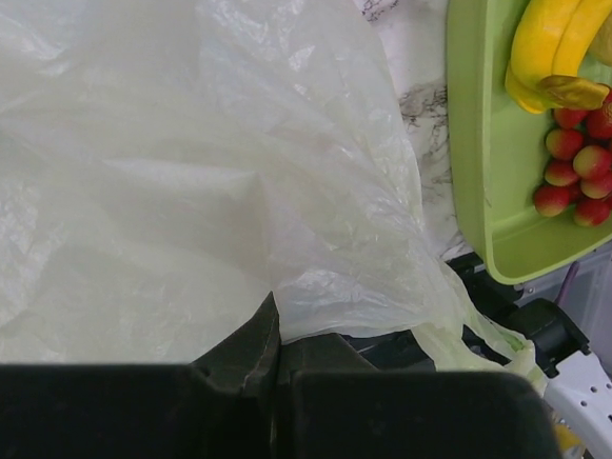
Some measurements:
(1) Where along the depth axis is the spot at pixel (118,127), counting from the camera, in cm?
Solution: Approximately 28.4 centimeters
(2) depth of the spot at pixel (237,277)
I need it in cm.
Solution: Approximately 30.7 centimeters
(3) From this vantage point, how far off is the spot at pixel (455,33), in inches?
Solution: Approximately 14.7 inches
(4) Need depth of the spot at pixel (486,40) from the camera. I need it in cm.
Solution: Approximately 32.7 centimeters
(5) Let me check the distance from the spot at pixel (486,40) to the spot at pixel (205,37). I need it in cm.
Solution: Approximately 21.6 centimeters
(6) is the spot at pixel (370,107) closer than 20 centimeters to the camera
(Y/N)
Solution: N
